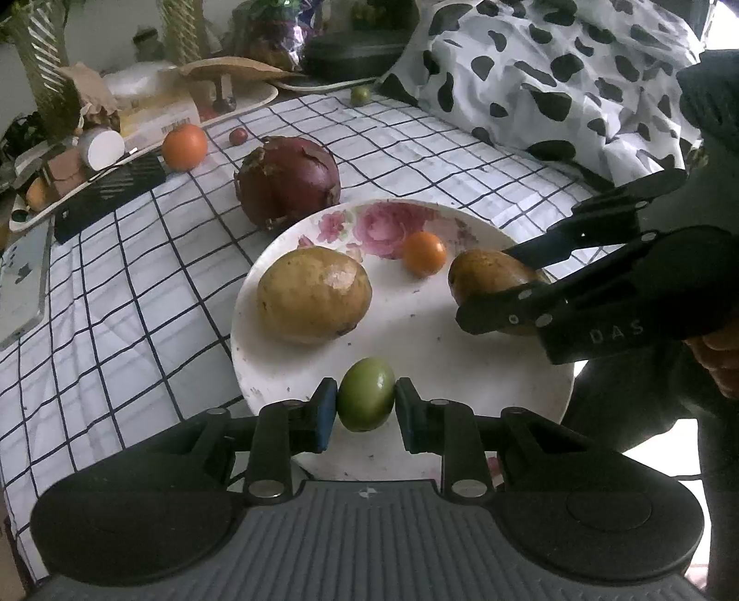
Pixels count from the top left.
Would the cow-print cloth at [554, 69] have to shift to the right or to the left to be centred horizontally in the shot? left
For the cow-print cloth at [554, 69], the stationary target, which direction must the small round green fruit at [365, 401] be moved horizontally in the image? right
Seen from the wrist camera, is moving the large yellow-brown fruit at [314, 296] toward the cow-print cloth at [554, 69] a move to the right or to the left? right
